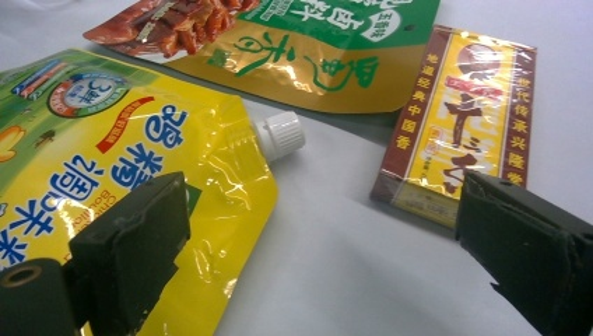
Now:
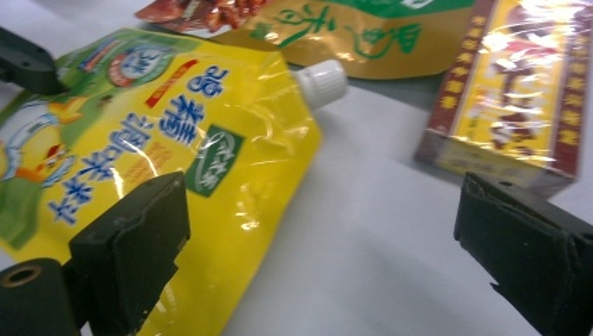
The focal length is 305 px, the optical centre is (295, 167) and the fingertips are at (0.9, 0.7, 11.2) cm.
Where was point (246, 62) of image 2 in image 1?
[205, 104]
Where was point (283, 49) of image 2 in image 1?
[241, 78]
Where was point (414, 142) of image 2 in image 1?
[372, 179]
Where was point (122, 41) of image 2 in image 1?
[68, 64]
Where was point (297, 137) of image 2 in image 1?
[255, 192]
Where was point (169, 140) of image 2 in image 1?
[121, 188]
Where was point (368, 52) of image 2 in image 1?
[327, 84]
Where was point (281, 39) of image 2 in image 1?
[240, 68]
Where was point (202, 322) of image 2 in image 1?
out of view
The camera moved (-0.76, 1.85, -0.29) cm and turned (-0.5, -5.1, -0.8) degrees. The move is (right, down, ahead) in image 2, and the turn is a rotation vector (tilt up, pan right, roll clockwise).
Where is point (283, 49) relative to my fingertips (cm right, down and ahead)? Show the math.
Same point in image 1: (241, 78)
Lens distortion: small
With the camera's turn undone = (241, 78) rotated by (0.5, 5.1, 0.8) degrees = (270, 76)
Disparity in y = 76 − 49 = 27 px
Pixels from centre = 76 − 167 = -91 px
Depth = (focal length × move down − pixels from centre × move ahead) ÷ disparity = (305 × 1.85 − (-91) × (-0.29)) ÷ 27 = (564.25 − 26.39) ÷ 27 = 537.86 ÷ 27 = 19.9 cm
Right of the camera = (x − centre x) × depth ÷ focal length = (283 − 295) × 19.9 ÷ 305 = -0.8 cm
Down from the camera = (y − centre y) × depth ÷ focal length = (49 − 167) × 19.9 ÷ 305 = -7.7 cm
Offset = (right, down, depth) − fingertips = (-0.8, -7.7, 19.9) − (0.9, 0.7, 11.2) = (-1.7, -8.4, 8.7) cm
Between the fingers? no
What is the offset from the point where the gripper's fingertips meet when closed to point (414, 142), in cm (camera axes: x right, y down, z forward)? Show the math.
Same point in image 1: (372, 179)
Lens distortion: small
With the camera's turn undone = (372, 179) rotated by (0.5, 5.1, 0.8) degrees = (401, 178)
Disparity in y = 178 − 142 = 36 px
Pixels from centre = 178 − 167 = 11 px
Depth = (focal length × move down − pixels from centre × move ahead) ÷ disparity = (305 × 1.85 − 11 × (-0.29)) ÷ 36 = (564.25 − (-3.19)) ÷ 36 = 567.44 ÷ 36 = 15.8 cm
Right of the camera = (x − centre x) × depth ÷ focal length = (414 − 295) × 15.8 ÷ 305 = 6.2 cm
Down from the camera = (y − centre y) × depth ÷ focal length = (142 − 167) × 15.8 ÷ 305 = -1.3 cm
Offset = (right, down, depth) − fingertips = (6.2, -1.3, 15.8) − (0.9, 0.7, 11.2) = (5.3, -2.0, 4.6) cm
Between the fingers? no
